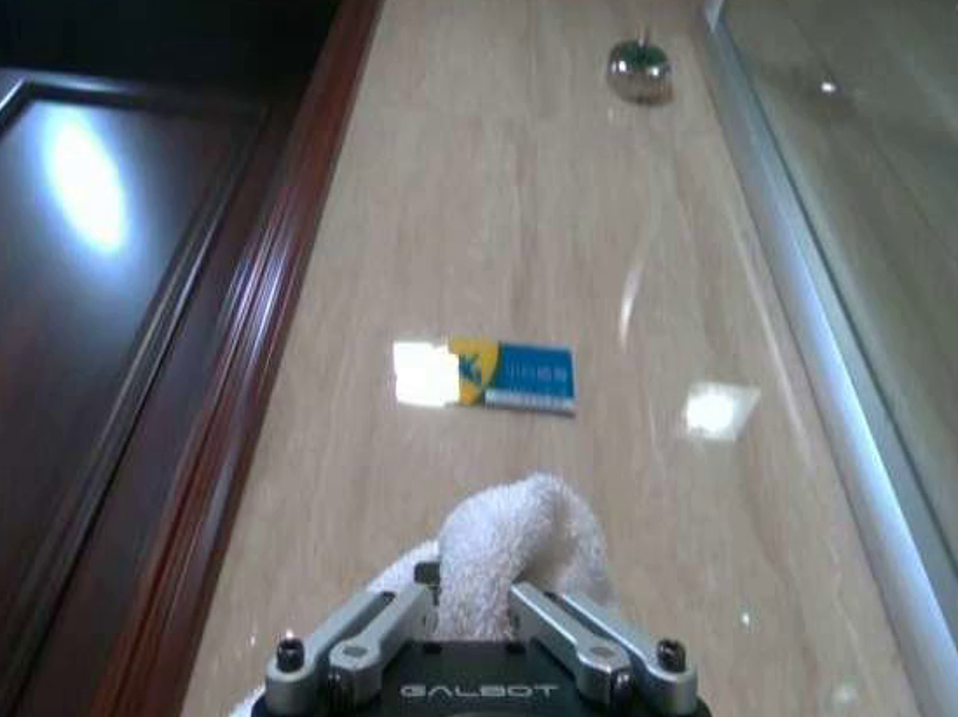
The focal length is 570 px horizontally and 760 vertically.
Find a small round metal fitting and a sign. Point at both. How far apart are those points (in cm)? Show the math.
Small round metal fitting: pixel (641, 68), depth ≈ 77.9 cm
Sign: pixel (489, 375), depth ≈ 49.0 cm
Offset in the image plane ≈ 39.9 cm
Depth offset = 77.9 - 49.0 = 28.9 cm
Straight-line distance = sqrt(offset in the image plane^2 + depth offset^2) = sqrt(39.9^2 + 28.9^2) = 49.3 cm
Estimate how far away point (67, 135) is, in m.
0.889
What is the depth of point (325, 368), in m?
0.500
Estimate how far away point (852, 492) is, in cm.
41.8
